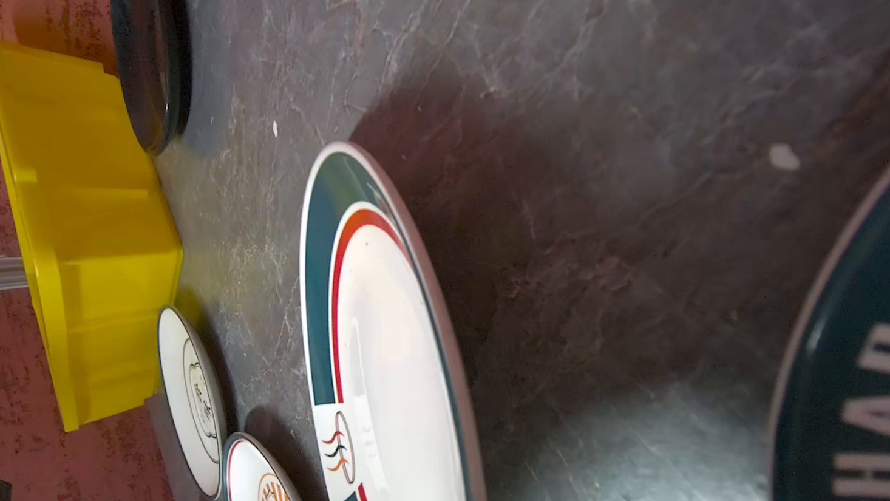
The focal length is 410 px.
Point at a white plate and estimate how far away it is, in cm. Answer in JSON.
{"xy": [199, 416], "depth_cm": 42.0}
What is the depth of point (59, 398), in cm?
45.3
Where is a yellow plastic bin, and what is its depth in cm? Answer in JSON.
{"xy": [94, 222], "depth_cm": 34.3}
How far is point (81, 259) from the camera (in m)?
0.32
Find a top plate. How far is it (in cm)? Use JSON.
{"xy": [385, 374], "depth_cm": 17.9}
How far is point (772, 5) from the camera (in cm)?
8.1
